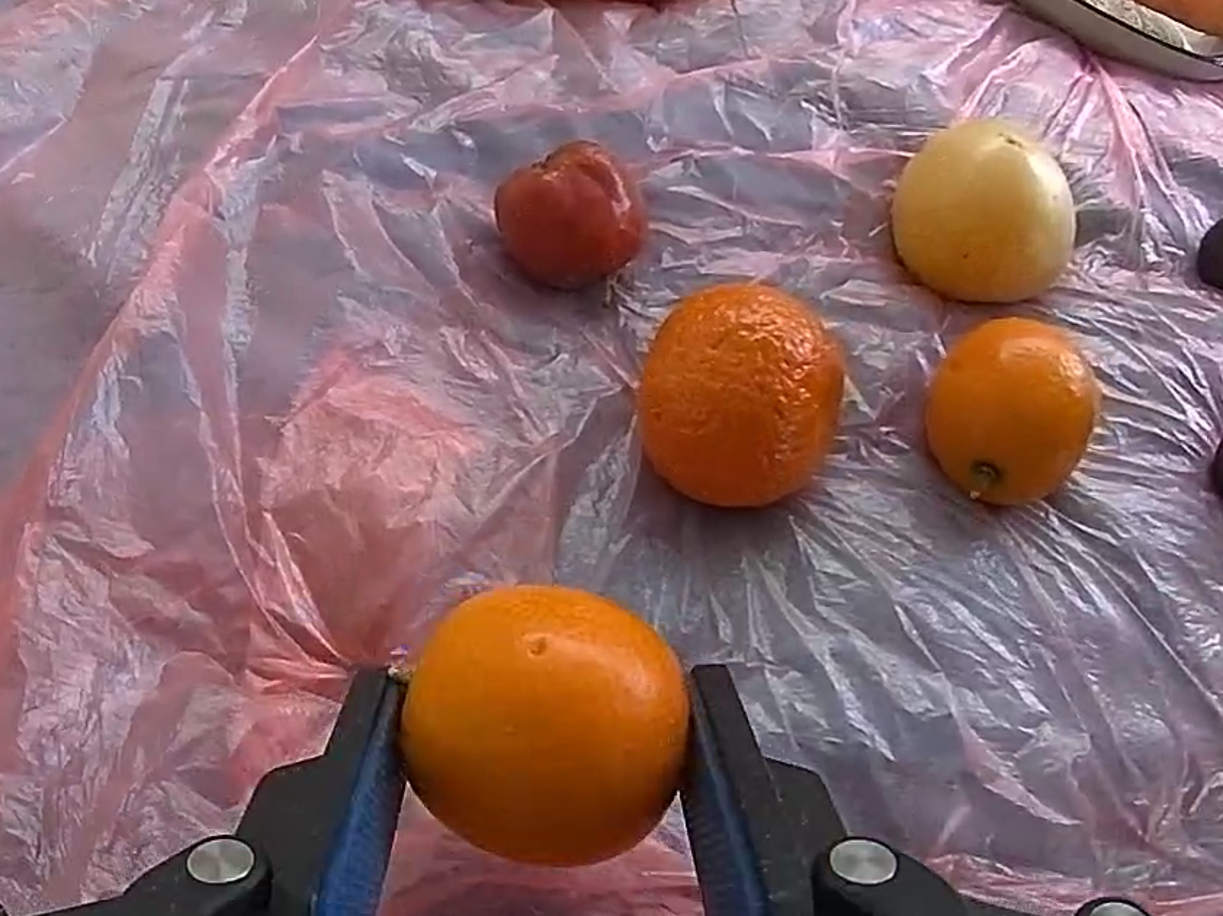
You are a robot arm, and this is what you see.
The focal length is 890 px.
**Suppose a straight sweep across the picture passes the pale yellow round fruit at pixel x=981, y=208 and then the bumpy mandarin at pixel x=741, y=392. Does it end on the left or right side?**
left

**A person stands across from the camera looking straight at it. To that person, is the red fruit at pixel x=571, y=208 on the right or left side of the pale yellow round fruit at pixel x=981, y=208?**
right

